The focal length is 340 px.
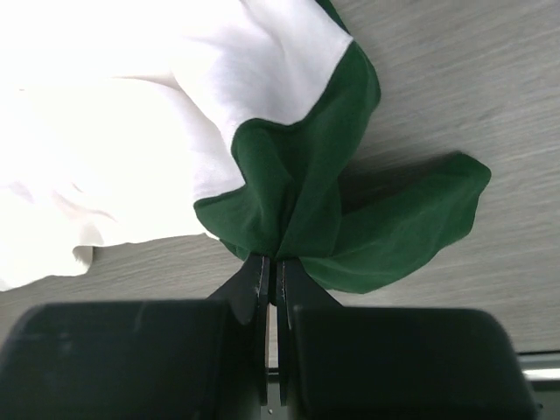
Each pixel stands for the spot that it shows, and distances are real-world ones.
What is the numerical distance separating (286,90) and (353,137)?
0.055m

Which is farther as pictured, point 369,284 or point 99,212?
point 99,212

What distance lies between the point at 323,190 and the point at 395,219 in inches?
2.56

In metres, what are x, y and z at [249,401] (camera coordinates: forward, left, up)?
(0.069, 0.006, -0.039)

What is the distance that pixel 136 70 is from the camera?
0.853ft

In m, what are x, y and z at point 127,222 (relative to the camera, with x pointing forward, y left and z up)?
(0.306, 0.138, -0.012)

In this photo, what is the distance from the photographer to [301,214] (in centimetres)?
15.9

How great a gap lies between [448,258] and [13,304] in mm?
506

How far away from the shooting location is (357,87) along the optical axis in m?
0.222

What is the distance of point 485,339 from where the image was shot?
0.108ft

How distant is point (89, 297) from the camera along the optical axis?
386 millimetres

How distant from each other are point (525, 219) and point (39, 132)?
1.300ft

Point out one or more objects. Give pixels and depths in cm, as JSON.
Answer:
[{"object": "dark green sleeve", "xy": [307, 192], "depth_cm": 17.1}]

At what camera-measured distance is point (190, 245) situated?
0.321 metres

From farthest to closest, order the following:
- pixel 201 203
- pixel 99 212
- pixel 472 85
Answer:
1. pixel 99 212
2. pixel 201 203
3. pixel 472 85

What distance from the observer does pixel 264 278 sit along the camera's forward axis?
101 mm

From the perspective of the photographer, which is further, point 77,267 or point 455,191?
point 77,267

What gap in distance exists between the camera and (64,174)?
30.5 centimetres
